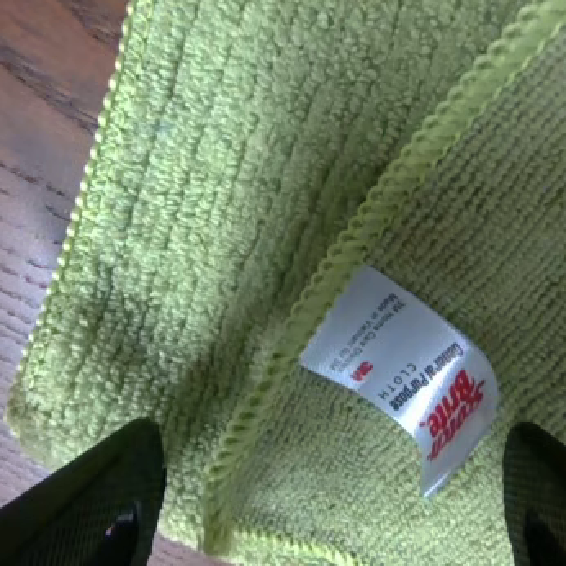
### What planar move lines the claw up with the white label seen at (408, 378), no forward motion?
0.5 inches right, 0.7 inches up

